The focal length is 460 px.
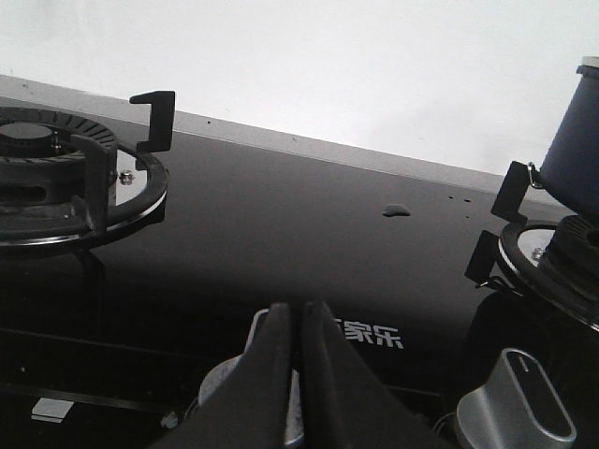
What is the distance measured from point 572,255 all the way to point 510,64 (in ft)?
0.954

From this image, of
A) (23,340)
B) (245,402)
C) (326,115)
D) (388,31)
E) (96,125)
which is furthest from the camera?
(326,115)

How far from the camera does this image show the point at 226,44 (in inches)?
20.33

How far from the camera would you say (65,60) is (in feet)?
1.720

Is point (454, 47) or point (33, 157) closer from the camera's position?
point (33, 157)

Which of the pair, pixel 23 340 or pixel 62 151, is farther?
pixel 62 151

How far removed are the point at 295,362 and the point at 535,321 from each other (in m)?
0.233

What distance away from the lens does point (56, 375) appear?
0.182 metres

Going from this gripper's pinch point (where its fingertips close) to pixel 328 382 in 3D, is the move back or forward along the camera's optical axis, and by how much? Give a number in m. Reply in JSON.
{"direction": "back", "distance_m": 0.038}

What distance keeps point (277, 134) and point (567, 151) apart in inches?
12.56

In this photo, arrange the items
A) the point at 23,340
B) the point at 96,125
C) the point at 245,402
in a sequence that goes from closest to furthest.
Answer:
the point at 245,402 → the point at 23,340 → the point at 96,125

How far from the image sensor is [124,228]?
0.939 ft

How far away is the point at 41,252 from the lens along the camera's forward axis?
250 mm

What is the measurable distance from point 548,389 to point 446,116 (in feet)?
1.423

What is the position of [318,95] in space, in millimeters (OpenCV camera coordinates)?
(22, -130, 543)

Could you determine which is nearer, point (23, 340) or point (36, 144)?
point (23, 340)

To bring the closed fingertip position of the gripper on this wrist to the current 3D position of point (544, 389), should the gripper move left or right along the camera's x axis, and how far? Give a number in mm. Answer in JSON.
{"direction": "right", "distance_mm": 88}

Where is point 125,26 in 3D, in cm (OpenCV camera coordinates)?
(-19.0, -19.6, 50.9)

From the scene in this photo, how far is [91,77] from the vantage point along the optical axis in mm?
532

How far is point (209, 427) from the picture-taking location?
6.5cm

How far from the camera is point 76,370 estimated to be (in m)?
0.185

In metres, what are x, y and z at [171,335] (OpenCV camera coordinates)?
(-0.059, 0.059, 0.212)

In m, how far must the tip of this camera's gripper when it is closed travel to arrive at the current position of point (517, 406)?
0.097

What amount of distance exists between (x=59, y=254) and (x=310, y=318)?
0.198 meters

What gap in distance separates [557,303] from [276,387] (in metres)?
0.287

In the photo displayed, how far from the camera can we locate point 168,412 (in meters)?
0.176

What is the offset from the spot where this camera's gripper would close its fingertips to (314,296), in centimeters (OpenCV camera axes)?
(0.8, 1.9, 14.6)
